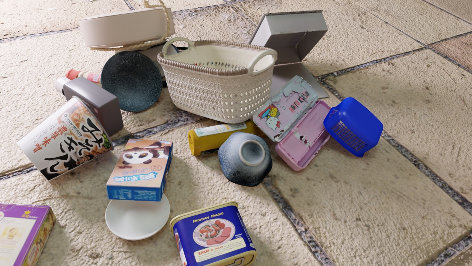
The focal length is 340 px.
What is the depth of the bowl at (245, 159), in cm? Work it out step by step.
Endpoints: (245, 132), (246, 186)
Real size: about 10.2 cm
Size in the image = sqrt((246 - 245)^2 + (186 - 132)^2) = 54 px
Depth = focal length * real size / size in the image = 340 * 10.2 / 54 = 64.2 cm
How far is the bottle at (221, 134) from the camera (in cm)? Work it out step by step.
Endpoints: (189, 145), (260, 129)
Real size: about 15.1 cm
Size in the image = sqrt((260 - 189)^2 + (145 - 129)^2) = 73 px
Depth = focal length * real size / size in the image = 340 * 15.1 / 73 = 70.3 cm
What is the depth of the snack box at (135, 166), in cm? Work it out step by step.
Endpoints: (108, 198), (172, 142)
Real size: about 15.3 cm
Size in the image = sqrt((172 - 108)^2 + (198 - 142)^2) = 85 px
Depth = focal length * real size / size in the image = 340 * 15.3 / 85 = 61.2 cm
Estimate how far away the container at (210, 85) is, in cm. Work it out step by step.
Endpoints: (156, 57), (277, 57)
Real size: about 26.0 cm
Size in the image = 277 - 156 = 121 px
Depth = focal length * real size / size in the image = 340 * 26.0 / 121 = 73.1 cm
